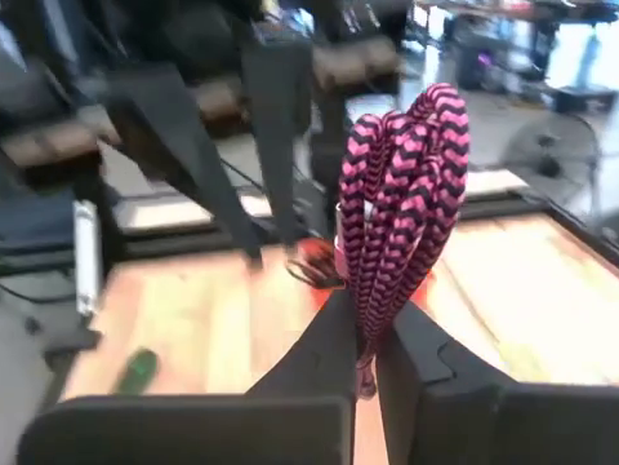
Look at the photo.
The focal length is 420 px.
**Tell me which of the spot at (602,51) and the spot at (559,187) sits nearer to the lens.**
The spot at (559,187) is nearer the lens.

**depth check: the spot at (96,284) vs the spot at (503,186), which is farther**
My answer is the spot at (503,186).

**How much distance separates the camera from the spot at (252,284) in cm?**
I'd estimate 58.5 cm.

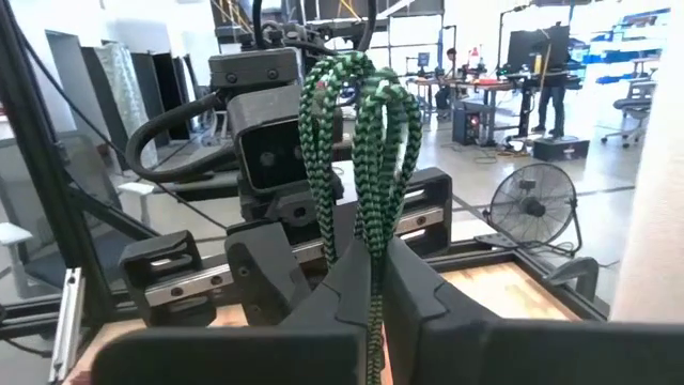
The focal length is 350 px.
**Tell me which of the spot at (498,224) and the spot at (244,132) sits nearer to the lens.**
The spot at (244,132) is nearer the lens.

**depth check: the spot at (277,140) vs the spot at (48,41), which is farther**
My answer is the spot at (48,41).

**How much distance separates the camera from the spot at (678,107) in cm?**
I'd estimate 16.3 cm.

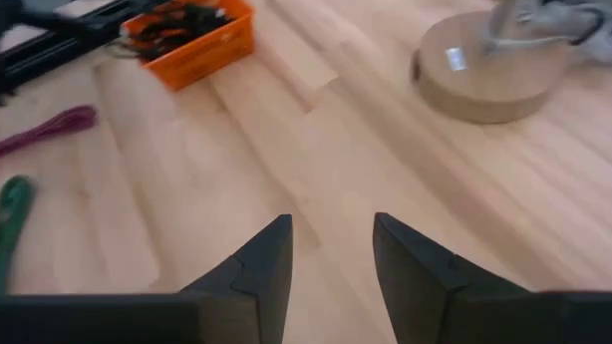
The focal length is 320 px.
**Tell me which of the spot at (488,49) and the spot at (518,201) sits nearer to the lens.**
The spot at (518,201) is nearer the lens.

**depth check: the spot at (208,224) vs the spot at (183,43), which is farther**
My answer is the spot at (183,43).

**How much distance separates the camera from the spot at (296,80) in cm?**
I'd estimate 39.9 cm.

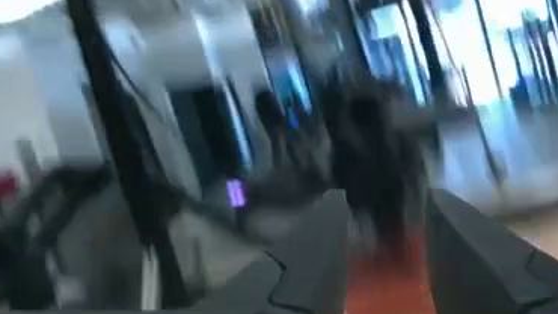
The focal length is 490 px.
**Tell me which of the spot at (395,280) and the spot at (261,280) sits nearer to the lens.**
The spot at (261,280) is nearer the lens.

**depth check: the spot at (163,283) vs the spot at (481,227), which is farther**
My answer is the spot at (163,283).

**How much distance separates the camera from the spot at (518,310) in cm?**
I'd estimate 6.1 cm.

